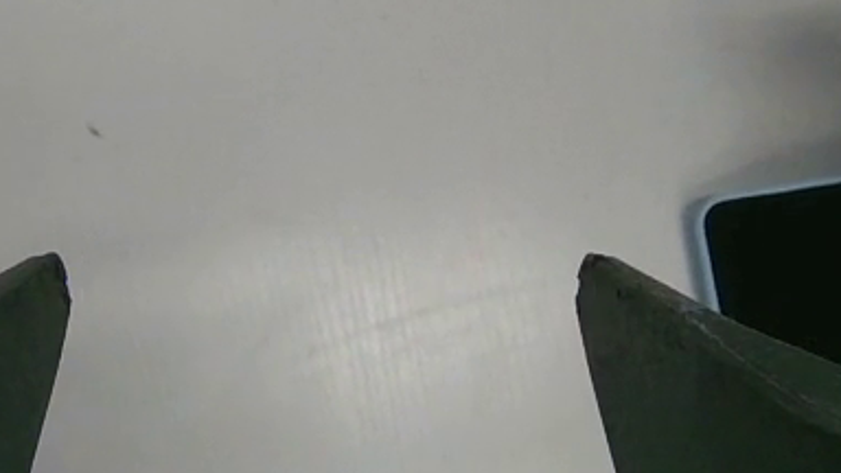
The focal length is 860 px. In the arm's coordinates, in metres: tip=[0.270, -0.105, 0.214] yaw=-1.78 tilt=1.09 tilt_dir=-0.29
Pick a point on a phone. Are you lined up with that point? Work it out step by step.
Phone: pixel (791, 255)
Where the gripper would land if it went straight down: (243, 318)
Error right in the image: about 0.247 m
Error up in the image: about 0.030 m
Image right, in the arm's axes = (cos(yaw), sin(yaw)) = (cos(-1.78), sin(-1.78)) = (-0.208, -0.978)
Image up, in the arm's axes = (-sin(yaw), cos(yaw)) = (0.978, -0.208)
Move = error right * image right + error up * image up = 0.247 * (-0.208, -0.978) + 0.030 * (0.978, -0.208) = (-0.022, -0.248) m
New position = tip + move = (0.270, -0.105) + (-0.022, -0.248) = (0.248, -0.353) m
Length of the move = sqrt((-0.022)^2 + (-0.248)^2) = 0.249 m
Lined up (within 0.02 m)? 0.249 >= 0.02, so no
